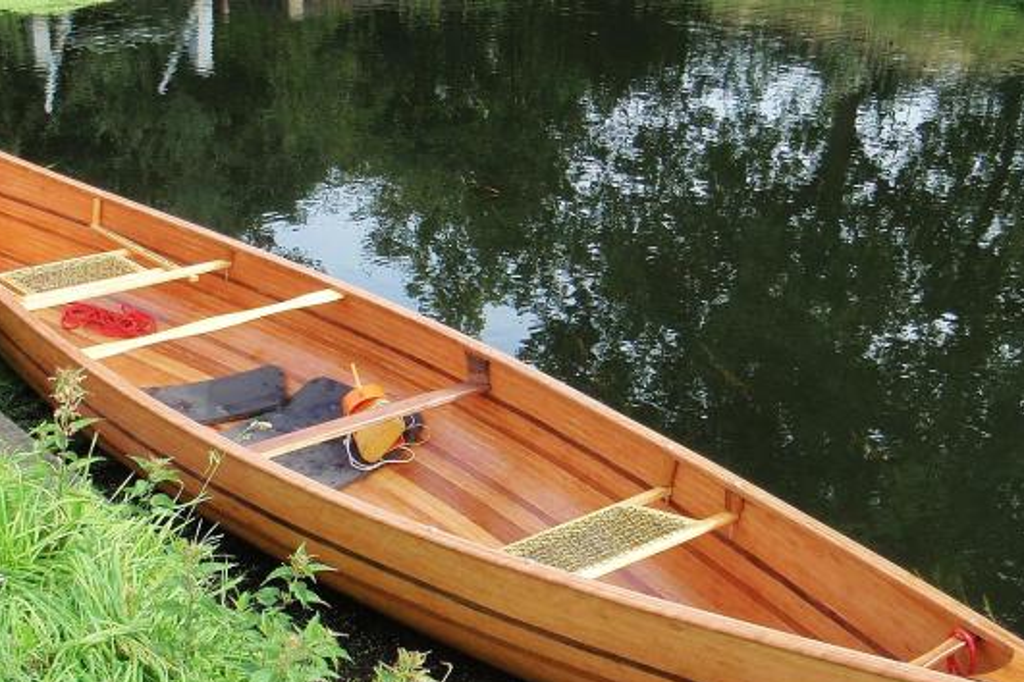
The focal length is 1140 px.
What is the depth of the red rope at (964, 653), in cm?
299.0
